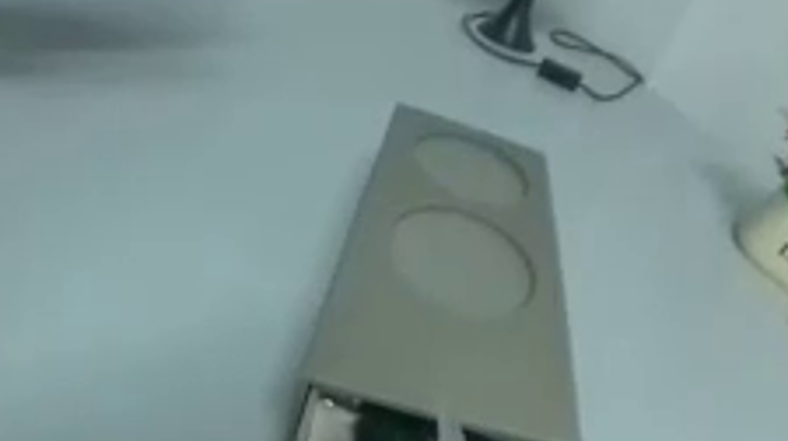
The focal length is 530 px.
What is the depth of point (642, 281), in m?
0.429
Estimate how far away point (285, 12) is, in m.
0.616
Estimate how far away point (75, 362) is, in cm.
23.0
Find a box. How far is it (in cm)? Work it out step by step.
Position in the image: (460, 267)
Opposite edges: (320, 317), (568, 361)
Size in pixels = √((568 − 320)² + (361 − 317)²) = 252 px
Actual size ≈ 11.2 cm
Depth = focal length × actual size ÷ size in pixels = 530 × 11.2 ÷ 252 = 23.6 cm
